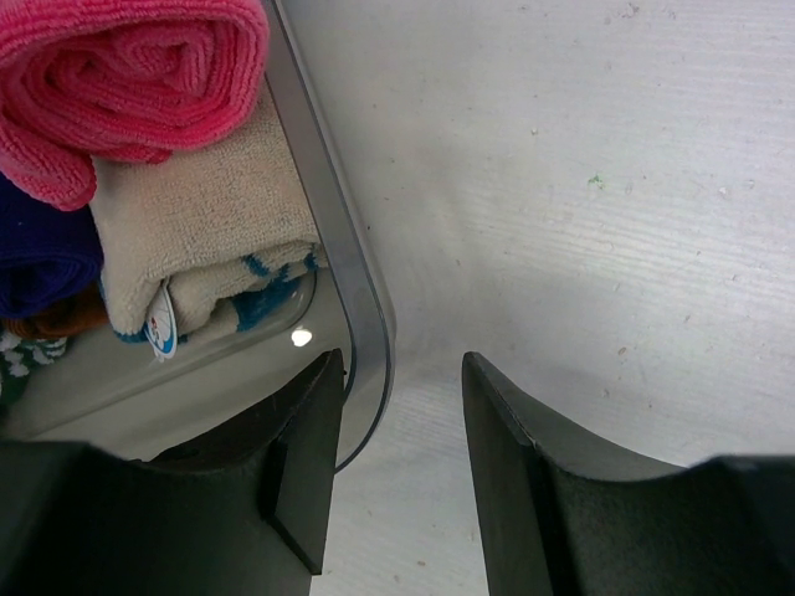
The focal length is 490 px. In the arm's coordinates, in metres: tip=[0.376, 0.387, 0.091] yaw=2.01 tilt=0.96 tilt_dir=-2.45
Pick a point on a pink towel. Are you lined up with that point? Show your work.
Pink towel: pixel (112, 80)
Where the gripper would land, going straight down: (459, 351)
Gap right in the image ≈ -0.065 m
Gap up in the image ≈ 0.077 m
Image right, in the arm's axes = (cos(yaw), sin(yaw)) = (cos(2.01), sin(2.01)) = (-0.425, 0.905)
Image up, in the arm's axes = (-sin(yaw), cos(yaw)) = (-0.905, -0.425)
Move = gap right * image right + gap up * image up = -0.065 * (-0.425, 0.905) + 0.077 * (-0.905, -0.425) = (-0.042, -0.092) m
Goal = tip + move = (0.376, 0.387) + (-0.042, -0.092) = (0.334, 0.295) m
Length of the move = sqrt((-0.042)^2 + (-0.092)^2) = 0.101 m
Lined up (within 0.02 m)? 0.101 >= 0.02, so no
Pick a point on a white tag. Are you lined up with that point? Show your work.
White tag: pixel (162, 322)
Where the gripper would land, going straight down: (459, 351)
Gap right in the image ≈ -0.098 m
Gap up in the image ≈ 0.012 m
Image right, in the arm's axes = (cos(yaw), sin(yaw)) = (cos(2.01), sin(2.01)) = (-0.425, 0.905)
Image up, in the arm's axes = (-sin(yaw), cos(yaw)) = (-0.905, -0.425)
Move = gap right * image right + gap up * image up = -0.098 * (-0.425, 0.905) + 0.012 * (-0.905, -0.425) = (0.031, -0.094) m
Goal = tip + move = (0.376, 0.387) + (0.031, -0.094) = (0.407, 0.293) m
Length of the move = sqrt(0.031^2 + (-0.094)^2) = 0.099 m
Lined up (within 0.02 m)? 0.099 >= 0.02, so no
